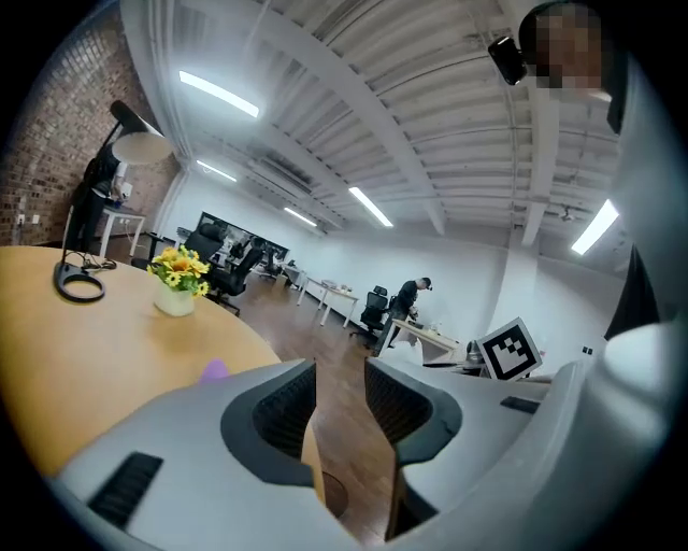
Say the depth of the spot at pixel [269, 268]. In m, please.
About 5.1 m.
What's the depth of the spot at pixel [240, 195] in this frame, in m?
About 4.1 m.
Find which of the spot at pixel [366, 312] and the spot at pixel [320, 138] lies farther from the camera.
The spot at pixel [366, 312].
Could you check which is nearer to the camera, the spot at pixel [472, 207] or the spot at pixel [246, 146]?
The spot at pixel [472, 207].
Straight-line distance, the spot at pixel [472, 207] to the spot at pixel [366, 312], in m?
About 2.8 m.
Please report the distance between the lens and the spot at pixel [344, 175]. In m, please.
About 2.9 m.
